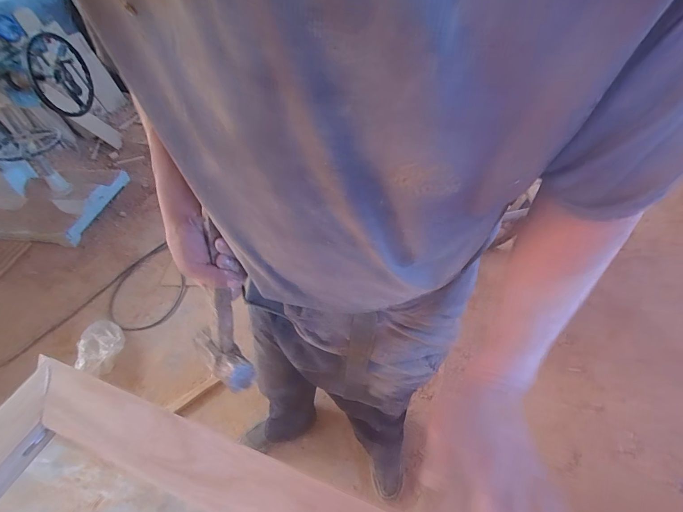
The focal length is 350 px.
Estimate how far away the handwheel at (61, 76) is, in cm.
134.0
